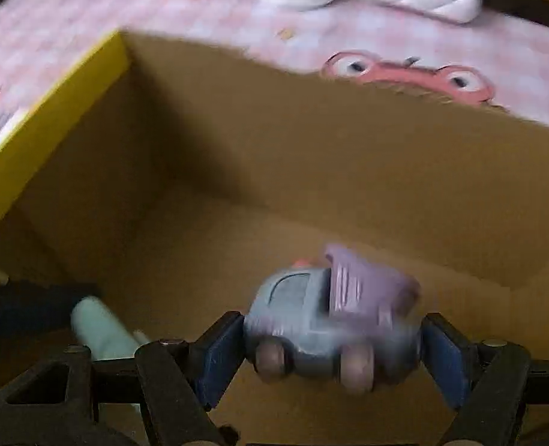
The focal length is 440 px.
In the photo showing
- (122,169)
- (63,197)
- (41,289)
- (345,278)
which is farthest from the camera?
(122,169)

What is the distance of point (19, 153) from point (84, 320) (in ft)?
0.248

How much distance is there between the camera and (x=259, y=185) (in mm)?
249

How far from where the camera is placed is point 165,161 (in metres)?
0.271

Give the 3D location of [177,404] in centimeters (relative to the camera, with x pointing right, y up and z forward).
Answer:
(-1.7, -3.1, 7.2)

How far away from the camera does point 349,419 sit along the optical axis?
0.200m

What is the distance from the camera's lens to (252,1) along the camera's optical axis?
16.74 inches

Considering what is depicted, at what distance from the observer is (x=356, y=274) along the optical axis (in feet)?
0.391

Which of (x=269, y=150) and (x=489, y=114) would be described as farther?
(x=269, y=150)

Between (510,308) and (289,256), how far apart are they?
12.8 cm

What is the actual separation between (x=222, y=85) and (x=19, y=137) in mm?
94

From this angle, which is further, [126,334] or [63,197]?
[63,197]

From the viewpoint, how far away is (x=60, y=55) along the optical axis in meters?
0.403

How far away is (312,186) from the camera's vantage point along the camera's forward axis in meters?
0.229

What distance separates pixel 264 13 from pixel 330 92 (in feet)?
0.919

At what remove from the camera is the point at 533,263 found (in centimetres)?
19.9

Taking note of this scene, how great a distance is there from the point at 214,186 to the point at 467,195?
14.7cm

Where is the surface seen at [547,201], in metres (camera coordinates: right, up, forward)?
(0.116, 0.009, 0.166)

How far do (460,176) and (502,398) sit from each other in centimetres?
13.1

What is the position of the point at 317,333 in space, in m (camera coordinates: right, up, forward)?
(0.010, -0.027, 0.109)

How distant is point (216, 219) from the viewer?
10.62 inches

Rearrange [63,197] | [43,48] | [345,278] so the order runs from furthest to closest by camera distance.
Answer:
1. [43,48]
2. [63,197]
3. [345,278]

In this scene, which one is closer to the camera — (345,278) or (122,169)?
(345,278)
